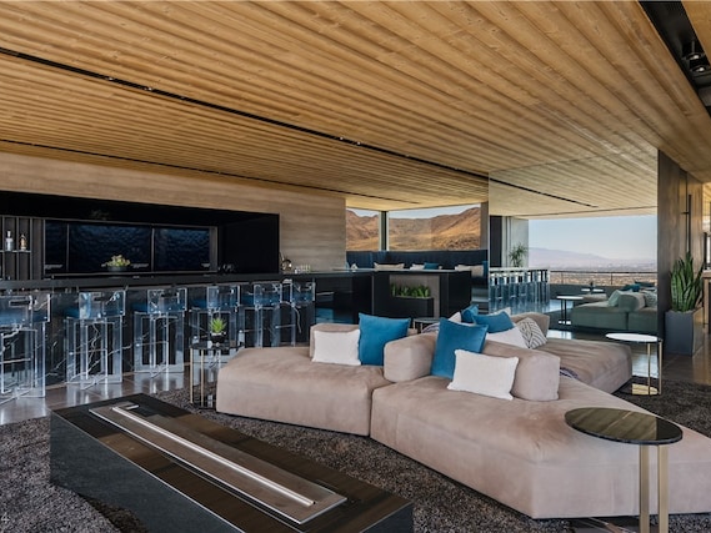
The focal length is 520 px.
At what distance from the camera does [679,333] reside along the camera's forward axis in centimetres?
740

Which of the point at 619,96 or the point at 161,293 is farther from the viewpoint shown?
the point at 161,293

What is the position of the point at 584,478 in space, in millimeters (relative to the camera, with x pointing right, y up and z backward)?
(1169, -1088, -2702)

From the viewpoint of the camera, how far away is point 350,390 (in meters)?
3.93

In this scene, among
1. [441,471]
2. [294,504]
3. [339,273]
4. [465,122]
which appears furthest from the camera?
[339,273]

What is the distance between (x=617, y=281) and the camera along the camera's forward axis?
757 centimetres

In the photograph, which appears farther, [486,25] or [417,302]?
[417,302]

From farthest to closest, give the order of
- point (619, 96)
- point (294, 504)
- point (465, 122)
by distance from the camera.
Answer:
point (465, 122)
point (619, 96)
point (294, 504)

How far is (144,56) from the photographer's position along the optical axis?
3592mm

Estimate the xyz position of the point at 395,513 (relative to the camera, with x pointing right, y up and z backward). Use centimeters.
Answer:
(14, -89, -187)

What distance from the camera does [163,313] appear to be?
6223mm

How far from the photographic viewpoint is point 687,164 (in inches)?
323

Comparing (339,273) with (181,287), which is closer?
(181,287)

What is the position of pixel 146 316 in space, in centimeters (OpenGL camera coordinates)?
(-259, -62, -637)

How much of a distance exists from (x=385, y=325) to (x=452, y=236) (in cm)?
1338

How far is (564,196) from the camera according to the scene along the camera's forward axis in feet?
28.4

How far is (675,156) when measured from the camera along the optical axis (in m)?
7.57

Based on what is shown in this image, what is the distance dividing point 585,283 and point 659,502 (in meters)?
5.93

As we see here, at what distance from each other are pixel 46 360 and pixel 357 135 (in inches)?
167

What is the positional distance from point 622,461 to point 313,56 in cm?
317

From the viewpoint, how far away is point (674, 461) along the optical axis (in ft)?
8.94

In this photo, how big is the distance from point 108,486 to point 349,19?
9.53ft

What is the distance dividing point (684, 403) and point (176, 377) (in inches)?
203
